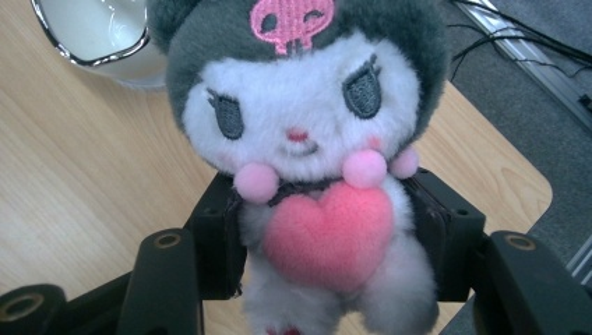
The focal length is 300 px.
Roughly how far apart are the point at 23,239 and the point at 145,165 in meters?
0.141

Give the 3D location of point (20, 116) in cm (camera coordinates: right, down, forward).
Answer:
(-29.1, -5.4, 31.9)

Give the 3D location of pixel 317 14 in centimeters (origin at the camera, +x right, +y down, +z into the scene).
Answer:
(0.5, -3.2, 6.3)

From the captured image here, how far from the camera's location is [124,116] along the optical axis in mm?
327

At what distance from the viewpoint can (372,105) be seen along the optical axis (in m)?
0.069

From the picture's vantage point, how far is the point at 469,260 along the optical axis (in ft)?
0.237

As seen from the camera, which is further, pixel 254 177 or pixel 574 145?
pixel 574 145

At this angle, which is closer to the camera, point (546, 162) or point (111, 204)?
point (111, 204)

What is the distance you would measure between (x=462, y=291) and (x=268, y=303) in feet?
0.160

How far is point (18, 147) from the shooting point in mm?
316

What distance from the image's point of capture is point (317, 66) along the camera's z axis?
66 millimetres

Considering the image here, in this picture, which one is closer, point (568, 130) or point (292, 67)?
point (292, 67)

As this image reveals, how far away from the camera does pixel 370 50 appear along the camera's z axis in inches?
2.58

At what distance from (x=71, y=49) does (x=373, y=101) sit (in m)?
0.298

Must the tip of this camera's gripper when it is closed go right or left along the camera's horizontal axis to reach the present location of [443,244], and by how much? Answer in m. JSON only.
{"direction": "right", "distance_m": 0.027}

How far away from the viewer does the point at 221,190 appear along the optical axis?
0.276 ft

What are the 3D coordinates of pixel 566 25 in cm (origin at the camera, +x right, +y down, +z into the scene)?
(101.2, -52.9, 113.0)

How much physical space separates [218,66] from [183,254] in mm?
42

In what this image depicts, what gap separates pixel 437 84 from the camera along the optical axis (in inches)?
2.79

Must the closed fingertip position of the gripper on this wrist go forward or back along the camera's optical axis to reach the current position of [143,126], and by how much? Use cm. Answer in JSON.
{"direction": "forward", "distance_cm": 21.5}

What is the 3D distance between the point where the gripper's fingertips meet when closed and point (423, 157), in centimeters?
27.2

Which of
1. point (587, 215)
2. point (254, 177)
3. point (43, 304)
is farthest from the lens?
point (587, 215)

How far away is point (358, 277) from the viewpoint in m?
0.073

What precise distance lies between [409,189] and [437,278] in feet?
0.080

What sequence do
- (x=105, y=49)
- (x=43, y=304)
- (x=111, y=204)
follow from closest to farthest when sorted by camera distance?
(x=43, y=304) → (x=105, y=49) → (x=111, y=204)

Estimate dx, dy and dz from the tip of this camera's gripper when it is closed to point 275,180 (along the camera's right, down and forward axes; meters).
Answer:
(-0.014, -0.003, -0.035)

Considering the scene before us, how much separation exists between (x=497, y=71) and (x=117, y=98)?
125.4cm
